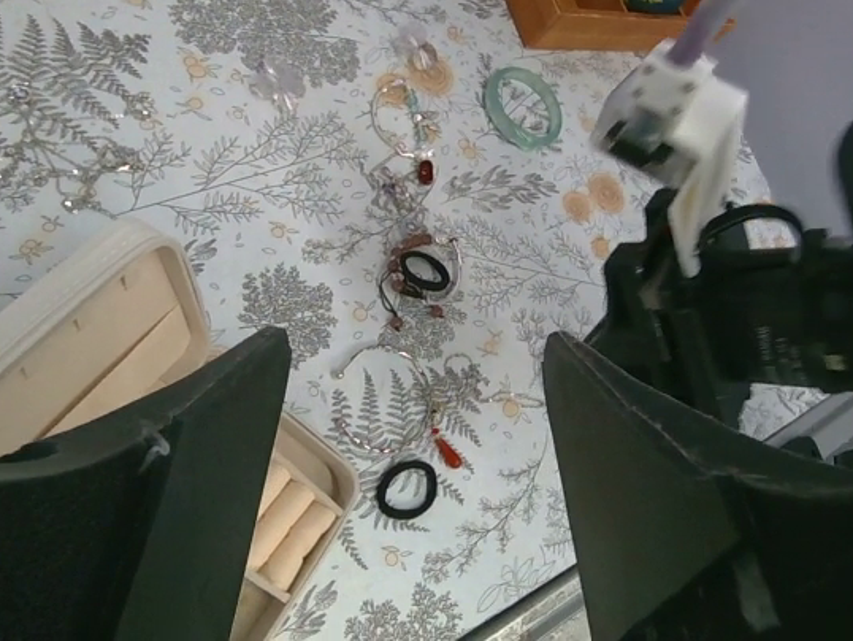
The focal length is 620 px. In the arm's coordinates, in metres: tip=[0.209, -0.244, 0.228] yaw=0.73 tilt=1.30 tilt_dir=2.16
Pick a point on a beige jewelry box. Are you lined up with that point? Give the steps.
Beige jewelry box: at (111, 327)
Going straight down, the gripper lands at: (225, 442)
Offset right in the picture ≈ -0.065 m
Offset up in the picture ≈ 0.032 m
Picture right, in the arm's axes = (cos(yaw), sin(yaw)) = (cos(0.73), sin(0.73)) = (0.745, 0.667)
Picture up, in the arm's axes = (-sin(yaw), cos(yaw)) = (-0.667, 0.745)
Move = offset right × picture right + offset up × picture up = -0.065 × (0.745, 0.667) + 0.032 × (-0.667, 0.745) = (-0.070, -0.020) m
Target = tip + move = (0.209, -0.244) + (-0.070, -0.020) = (0.139, -0.264) m
Length of the move = √((-0.070)² + (-0.020)²) = 0.073 m
Lined up (within 0.02 m)? 0.073 ≥ 0.02, so no
